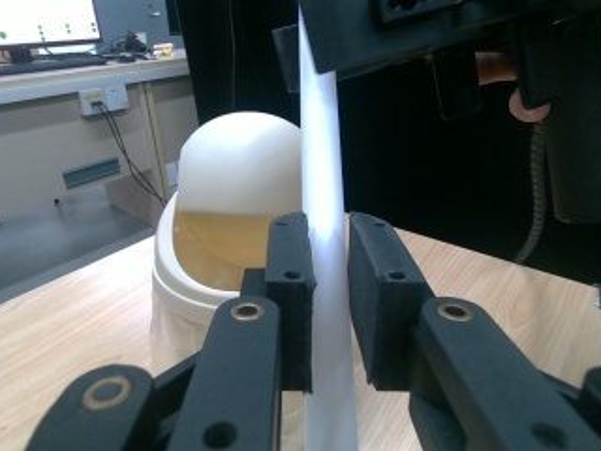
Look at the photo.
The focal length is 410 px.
* **distance from camera to point (109,121):** 5 feet
* **foreground pick, the bin at (235,170) vs the tube at (320,141):** the tube
* **point (166,248) compared to point (245,59), nearer:** point (166,248)
* **far object point (590,138) vs point (246,46):** point (246,46)
* **point (220,64) depth from viewpoint:** 5 feet
* **sensor-to-point (74,76) distance:** 5 feet
* **direct distance point (246,46)–point (109,121):** 2 feet
